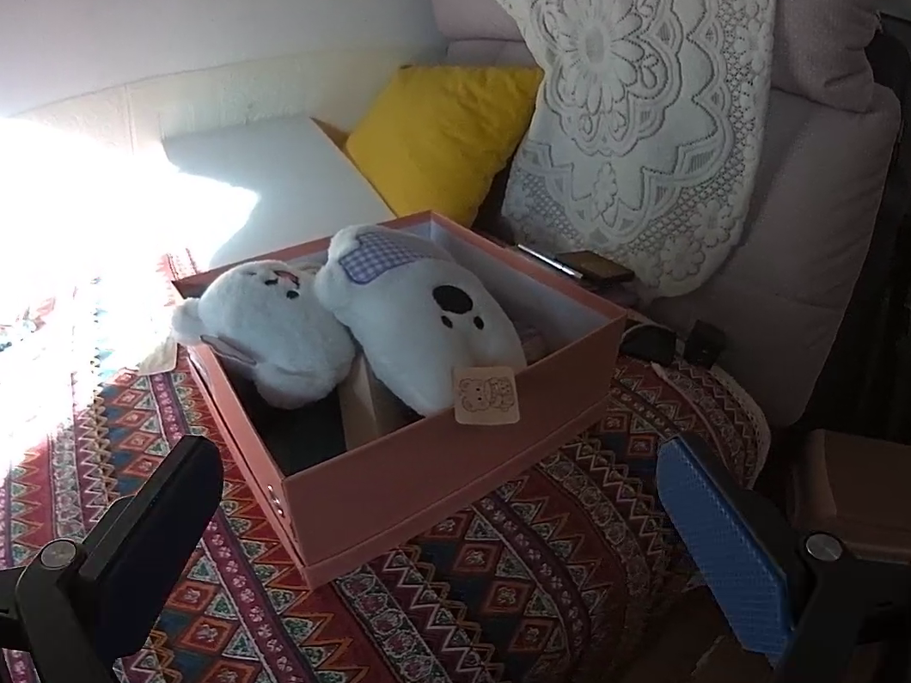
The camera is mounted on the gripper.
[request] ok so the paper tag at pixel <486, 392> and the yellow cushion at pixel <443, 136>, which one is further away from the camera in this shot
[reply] The yellow cushion.
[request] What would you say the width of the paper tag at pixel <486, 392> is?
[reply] 5.1 cm.
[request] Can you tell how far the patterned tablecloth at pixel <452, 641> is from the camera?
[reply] 37.9 cm.
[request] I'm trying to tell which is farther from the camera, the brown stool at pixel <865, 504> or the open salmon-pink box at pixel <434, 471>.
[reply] The brown stool.
